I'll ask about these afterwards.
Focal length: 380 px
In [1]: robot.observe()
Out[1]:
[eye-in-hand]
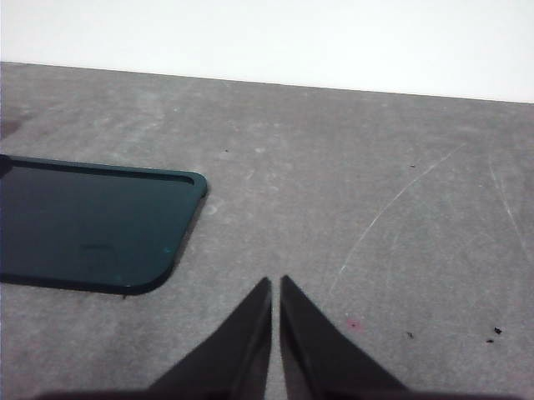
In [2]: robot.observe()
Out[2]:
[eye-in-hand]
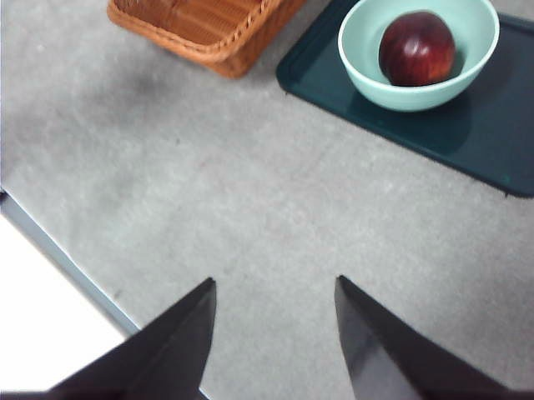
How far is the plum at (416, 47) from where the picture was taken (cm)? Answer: I'd say 30 cm.
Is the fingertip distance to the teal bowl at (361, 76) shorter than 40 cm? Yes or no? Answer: Yes.
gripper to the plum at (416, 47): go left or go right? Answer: Right.
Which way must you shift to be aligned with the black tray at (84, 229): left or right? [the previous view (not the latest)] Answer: That's left.
